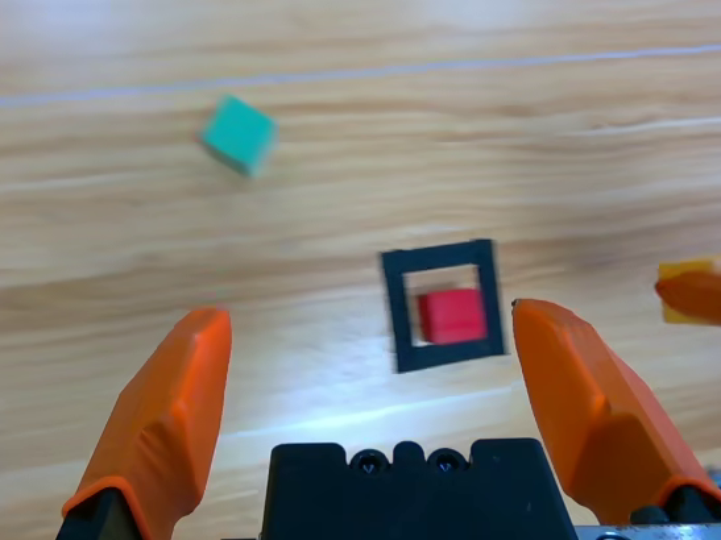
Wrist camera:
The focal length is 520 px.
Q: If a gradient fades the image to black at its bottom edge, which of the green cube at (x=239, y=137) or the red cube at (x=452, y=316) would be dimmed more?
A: The red cube.
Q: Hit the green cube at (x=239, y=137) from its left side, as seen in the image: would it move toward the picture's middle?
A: Yes.
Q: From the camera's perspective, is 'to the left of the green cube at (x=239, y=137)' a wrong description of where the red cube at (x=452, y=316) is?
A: Yes.
